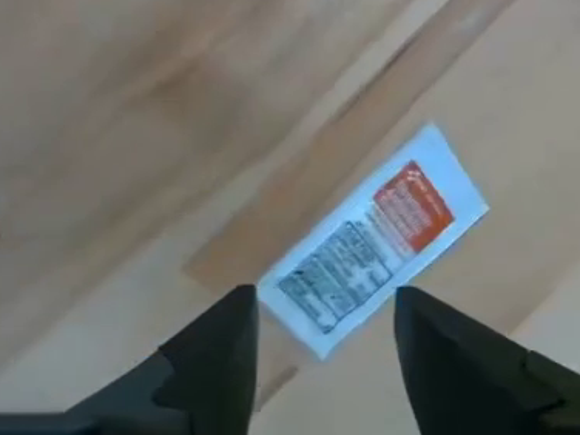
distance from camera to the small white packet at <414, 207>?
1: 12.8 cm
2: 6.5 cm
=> 1
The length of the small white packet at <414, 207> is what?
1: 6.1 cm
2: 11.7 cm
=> 1
